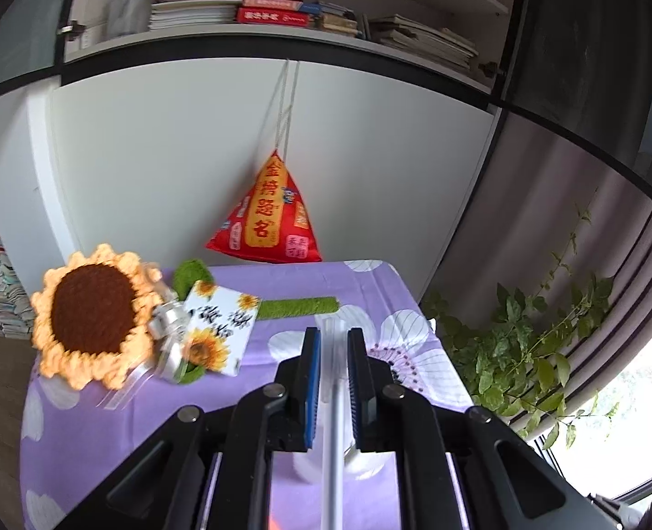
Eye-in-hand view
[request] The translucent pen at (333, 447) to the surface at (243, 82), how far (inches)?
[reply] I'd say 20.8 in.
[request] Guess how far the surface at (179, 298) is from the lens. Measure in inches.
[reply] The surface at (179, 298) sits about 12.3 in away.
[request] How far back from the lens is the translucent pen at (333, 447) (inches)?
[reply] 3.8 in or so.
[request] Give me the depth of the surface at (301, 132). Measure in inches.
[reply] About 19.8 in from the camera.
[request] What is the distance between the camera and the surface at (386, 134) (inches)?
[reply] Looks like 21.6 in.
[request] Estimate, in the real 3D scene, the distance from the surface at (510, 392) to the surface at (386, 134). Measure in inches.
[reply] approx 25.8 in
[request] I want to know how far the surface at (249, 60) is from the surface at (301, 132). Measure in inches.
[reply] It's about 7.1 in.
